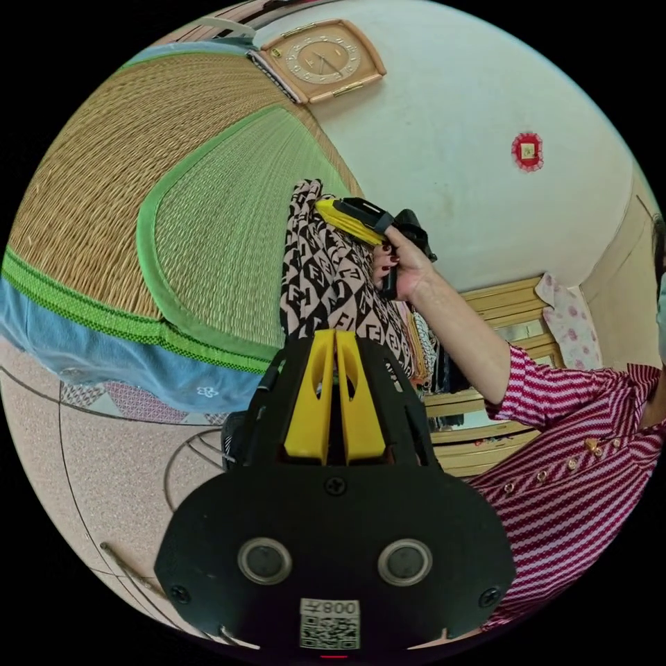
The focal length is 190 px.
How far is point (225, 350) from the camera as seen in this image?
143 millimetres

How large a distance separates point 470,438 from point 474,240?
1.678 metres

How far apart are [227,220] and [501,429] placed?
6.812 ft

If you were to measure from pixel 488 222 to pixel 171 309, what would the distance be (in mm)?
1672

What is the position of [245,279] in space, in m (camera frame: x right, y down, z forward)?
(-0.091, -0.058, 0.178)

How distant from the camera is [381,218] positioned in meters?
0.248

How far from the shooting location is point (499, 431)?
122.0cm

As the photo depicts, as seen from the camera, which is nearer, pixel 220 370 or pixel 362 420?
pixel 362 420

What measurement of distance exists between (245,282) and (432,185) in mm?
1234

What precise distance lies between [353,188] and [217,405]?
102.9cm

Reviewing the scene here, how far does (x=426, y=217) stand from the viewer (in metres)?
1.061

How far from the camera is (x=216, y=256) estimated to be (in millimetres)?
149

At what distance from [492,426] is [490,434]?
0.255ft

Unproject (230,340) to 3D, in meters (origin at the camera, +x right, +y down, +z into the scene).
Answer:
(-0.088, 0.003, 0.148)

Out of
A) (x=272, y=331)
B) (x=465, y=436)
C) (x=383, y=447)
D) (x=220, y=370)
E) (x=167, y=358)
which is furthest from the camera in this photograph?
(x=465, y=436)

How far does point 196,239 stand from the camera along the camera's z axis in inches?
5.05

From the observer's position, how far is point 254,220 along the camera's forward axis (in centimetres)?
20.3

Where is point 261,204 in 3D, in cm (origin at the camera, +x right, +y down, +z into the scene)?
(-10.4, -18.3, 21.9)

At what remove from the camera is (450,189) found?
83.7 cm

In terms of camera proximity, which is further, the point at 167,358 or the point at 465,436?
the point at 465,436

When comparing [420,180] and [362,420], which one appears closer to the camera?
[362,420]

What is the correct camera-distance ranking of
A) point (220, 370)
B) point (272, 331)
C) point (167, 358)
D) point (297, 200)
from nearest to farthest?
point (167, 358) → point (220, 370) → point (272, 331) → point (297, 200)

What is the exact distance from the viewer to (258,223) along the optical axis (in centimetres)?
20.9
